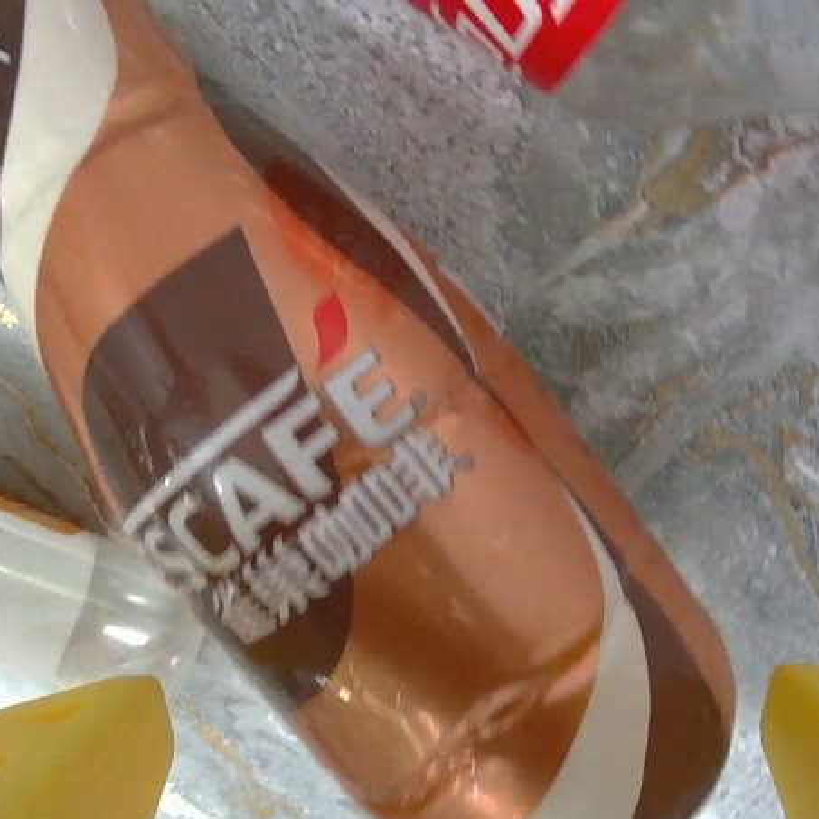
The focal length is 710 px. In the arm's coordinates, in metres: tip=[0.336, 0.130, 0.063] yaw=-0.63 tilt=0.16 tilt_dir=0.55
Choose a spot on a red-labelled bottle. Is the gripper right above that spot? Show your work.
Red-labelled bottle: at (691, 55)
Where the gripper would land: (466, 702)
Offset right in the picture ≈ 0.042 m
Offset up in the picture ≈ 0.087 m
Picture right, in the arm's axes = (cos(yaw), sin(yaw)) = (cos(-0.63), sin(-0.63)) = (0.808, -0.589)
Picture up, in the arm's axes = (-sin(yaw), cos(yaw)) = (0.589, 0.808)
Move = offset right * picture right + offset up * picture up = 0.042 * (0.808, -0.589) + 0.087 * (0.589, 0.808) = (0.085, 0.046) m
New position = tip + move = (0.336, 0.130) + (0.085, 0.046) = (0.421, 0.176) m
Distance to move = sqrt(0.085^2 + 0.046^2) = 0.097 m
Lined up (within 0.02 m)? 0.097 >= 0.02, so no
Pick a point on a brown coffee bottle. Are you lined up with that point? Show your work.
Brown coffee bottle: at (384, 543)
Where the gripper would land: (466, 702)
Offset right in the picture ≈ -0.009 m
Offset up in the picture ≈ 0.028 m
Picture right, in the arm's axes = (cos(yaw), sin(yaw)) = (cos(-0.63), sin(-0.63)) = (0.808, -0.589)
Picture up, in the arm's axes = (-sin(yaw), cos(yaw)) = (0.589, 0.808)
Move = offset right * picture right + offset up * picture up = -0.009 * (0.808, -0.589) + 0.028 * (0.589, 0.808) = (0.009, 0.028) m
New position = tip + move = (0.336, 0.130) + (0.009, 0.028) = (0.345, 0.158) m
Distance to move = sqrt(0.009^2 + 0.028^2) = 0.029 m
Lined up (within 0.02 m)? 0.029 >= 0.02, so no
